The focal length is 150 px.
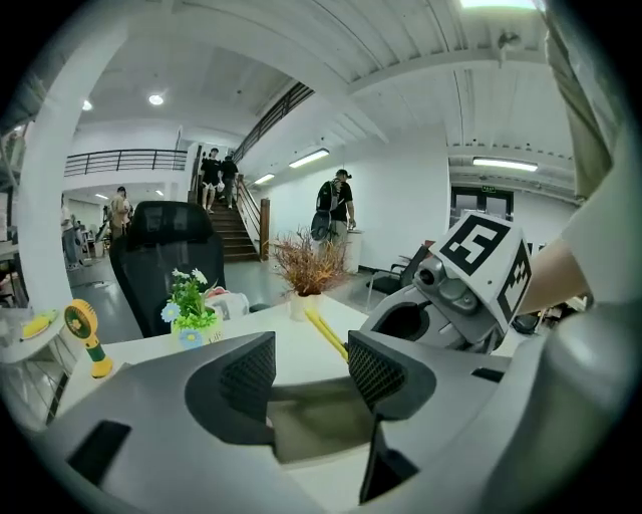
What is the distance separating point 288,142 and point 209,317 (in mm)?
3607

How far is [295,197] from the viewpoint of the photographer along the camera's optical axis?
410.5 centimetres

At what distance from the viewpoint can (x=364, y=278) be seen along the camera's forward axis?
8.087ft

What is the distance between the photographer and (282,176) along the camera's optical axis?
4.474 metres

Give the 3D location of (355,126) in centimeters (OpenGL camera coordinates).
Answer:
(63.4, 230.2, -215.0)

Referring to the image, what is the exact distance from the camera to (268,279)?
227.8 cm

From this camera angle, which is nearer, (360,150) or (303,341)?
(303,341)

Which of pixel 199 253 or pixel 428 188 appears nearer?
pixel 199 253

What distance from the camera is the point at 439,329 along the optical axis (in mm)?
98

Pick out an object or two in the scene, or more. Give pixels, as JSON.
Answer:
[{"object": "box", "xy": [316, 423]}]

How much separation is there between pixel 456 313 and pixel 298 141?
364.4 centimetres

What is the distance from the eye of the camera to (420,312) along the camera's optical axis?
0.412 feet

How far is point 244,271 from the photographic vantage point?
2491 millimetres

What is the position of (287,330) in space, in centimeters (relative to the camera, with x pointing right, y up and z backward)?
(-8.4, -19.3, -37.0)

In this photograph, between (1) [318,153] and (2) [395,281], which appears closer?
(2) [395,281]

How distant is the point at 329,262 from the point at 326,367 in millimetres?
229

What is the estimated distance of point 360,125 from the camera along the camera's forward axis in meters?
2.095

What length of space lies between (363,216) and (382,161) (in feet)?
3.579
